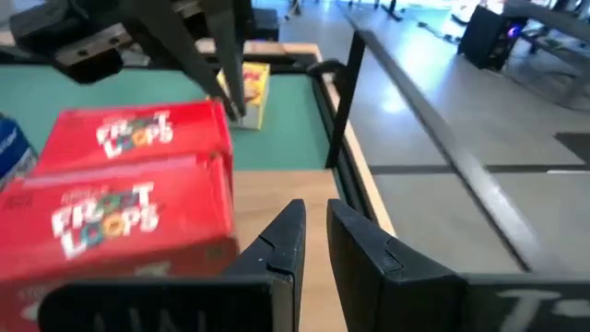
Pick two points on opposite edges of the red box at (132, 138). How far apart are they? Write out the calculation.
Actual size ≈ 7.2 cm
Endpoints: (51, 134), (230, 144)
Apparent size = √((230 - 51)² + (144 - 134)²) = 179 px
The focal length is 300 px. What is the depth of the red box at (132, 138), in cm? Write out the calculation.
Distance from the camera = focal length × actual size / apparent size = 300 × 7.2 / 179 = 12.1 cm
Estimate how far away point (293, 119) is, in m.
0.444
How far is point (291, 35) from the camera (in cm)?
314.5
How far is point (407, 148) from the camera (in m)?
1.804
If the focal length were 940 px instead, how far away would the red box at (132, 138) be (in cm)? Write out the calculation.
Distance from the camera = focal length × actual size / apparent size = 940 × 7.2 / 179 = 37.8 cm
